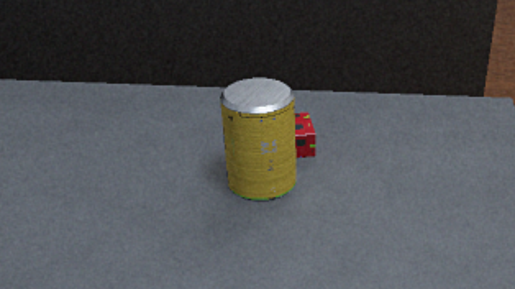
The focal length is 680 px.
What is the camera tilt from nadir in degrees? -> 60°
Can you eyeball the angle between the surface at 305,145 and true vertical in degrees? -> 0°
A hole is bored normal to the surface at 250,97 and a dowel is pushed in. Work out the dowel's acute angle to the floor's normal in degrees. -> 0°
